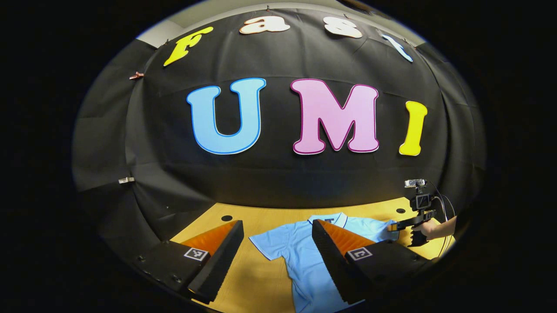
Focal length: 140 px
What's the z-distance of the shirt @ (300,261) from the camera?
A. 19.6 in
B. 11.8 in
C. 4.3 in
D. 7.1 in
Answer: B.
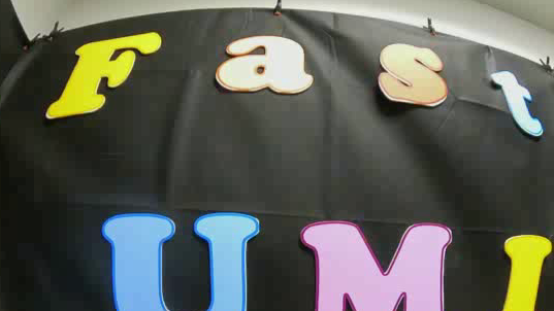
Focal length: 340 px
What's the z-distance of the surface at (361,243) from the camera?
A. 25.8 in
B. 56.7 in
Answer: A.
